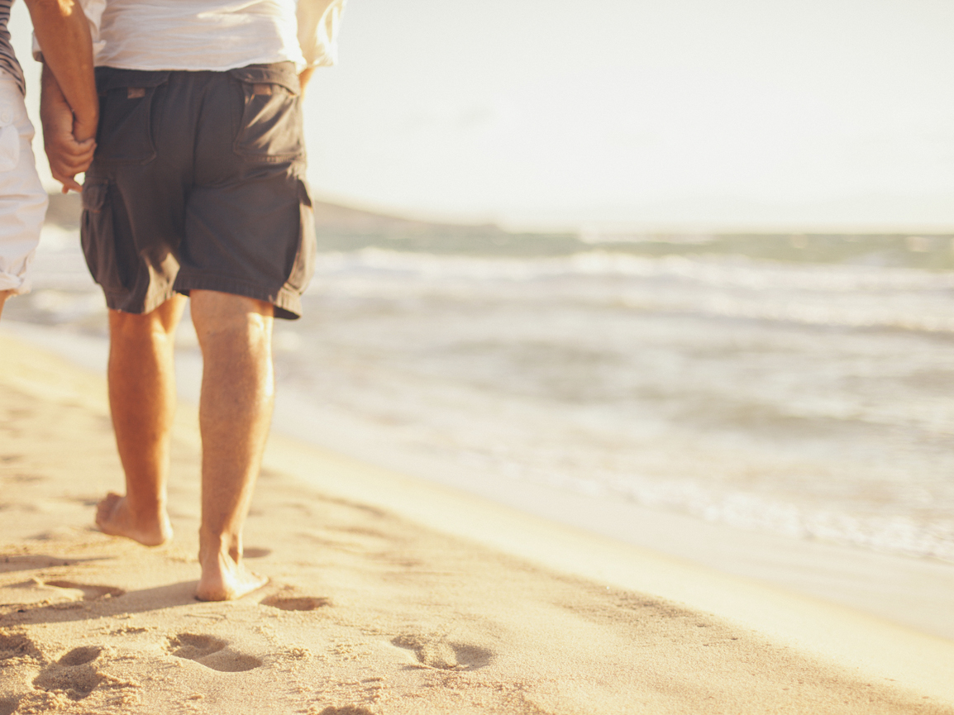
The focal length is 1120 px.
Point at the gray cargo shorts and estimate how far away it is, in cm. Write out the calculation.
Location: (199, 188)
Edges: (194, 288), (204, 72)
Span in pixels = √((204 − 194)² + (288 − 72)²) = 216 px
Physical span ≈ 41.0 cm
Depth = focal length × physical span / span in pixels = 1120 × 41.0 / 216 = 212.6 cm
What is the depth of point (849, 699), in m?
1.774
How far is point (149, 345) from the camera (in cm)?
236.5
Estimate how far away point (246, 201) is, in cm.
210.9
